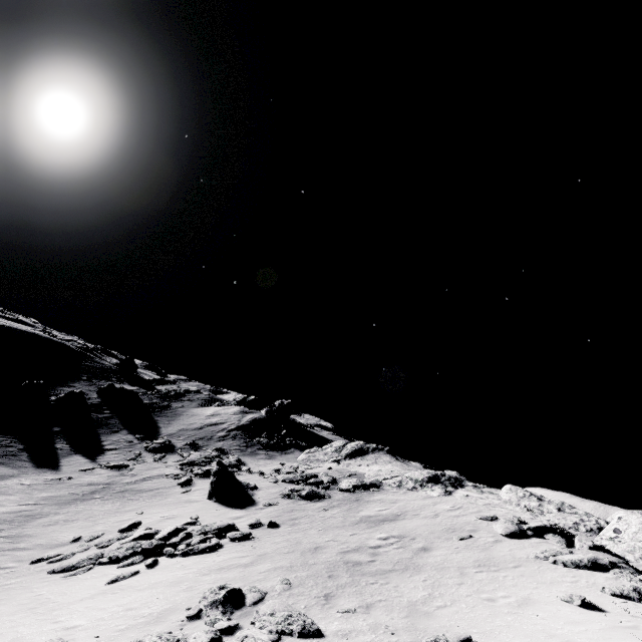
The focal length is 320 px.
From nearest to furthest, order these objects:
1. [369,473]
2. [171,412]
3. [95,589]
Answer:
[95,589] < [369,473] < [171,412]

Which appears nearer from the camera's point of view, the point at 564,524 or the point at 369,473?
the point at 564,524

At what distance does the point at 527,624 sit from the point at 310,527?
9.92 meters

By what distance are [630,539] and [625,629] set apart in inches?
342

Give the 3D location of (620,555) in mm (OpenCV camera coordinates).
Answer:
(11616, 9087, 12453)

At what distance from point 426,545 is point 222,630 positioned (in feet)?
29.5

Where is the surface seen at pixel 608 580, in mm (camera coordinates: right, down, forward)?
(8813, 7952, 9844)

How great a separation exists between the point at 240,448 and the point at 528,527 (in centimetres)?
2705

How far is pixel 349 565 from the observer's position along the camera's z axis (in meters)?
11.2

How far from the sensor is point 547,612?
824 centimetres

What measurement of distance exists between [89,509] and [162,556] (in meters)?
10.6

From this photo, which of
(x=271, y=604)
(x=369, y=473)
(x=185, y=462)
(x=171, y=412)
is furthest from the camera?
(x=171, y=412)

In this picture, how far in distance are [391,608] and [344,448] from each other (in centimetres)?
2699

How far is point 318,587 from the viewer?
9.48 meters

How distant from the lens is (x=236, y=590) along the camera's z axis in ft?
29.2

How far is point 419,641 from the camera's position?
22.9 feet

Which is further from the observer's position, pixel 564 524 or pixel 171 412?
pixel 171 412

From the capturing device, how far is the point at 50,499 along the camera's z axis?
21.4 metres

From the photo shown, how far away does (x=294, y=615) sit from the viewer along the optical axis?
7.61 metres

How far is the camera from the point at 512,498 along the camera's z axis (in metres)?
20.2

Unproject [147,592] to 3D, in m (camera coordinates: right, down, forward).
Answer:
(-5.31, 8.32, 9.84)

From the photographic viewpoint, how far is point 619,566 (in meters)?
10.6
